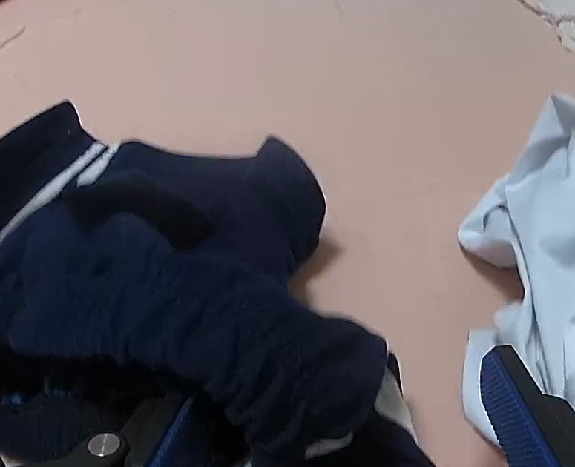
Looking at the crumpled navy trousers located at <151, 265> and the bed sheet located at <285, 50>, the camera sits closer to the crumpled navy trousers.
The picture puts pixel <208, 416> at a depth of 0.103 meters.
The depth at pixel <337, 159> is 0.291 meters.
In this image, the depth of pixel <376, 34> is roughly 0.439 meters.
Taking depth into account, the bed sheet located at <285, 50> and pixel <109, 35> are 0.228 meters apart.
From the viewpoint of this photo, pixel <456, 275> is 0.222 meters away.
